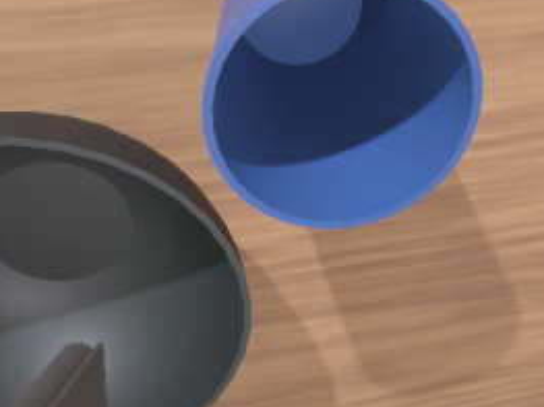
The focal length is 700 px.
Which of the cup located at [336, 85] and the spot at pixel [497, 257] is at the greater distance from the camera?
spot at pixel [497, 257]
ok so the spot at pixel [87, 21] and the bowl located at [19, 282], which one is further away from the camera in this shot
bowl located at [19, 282]
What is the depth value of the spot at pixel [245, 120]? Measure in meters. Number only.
0.245
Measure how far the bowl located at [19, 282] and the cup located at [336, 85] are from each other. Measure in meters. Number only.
0.180
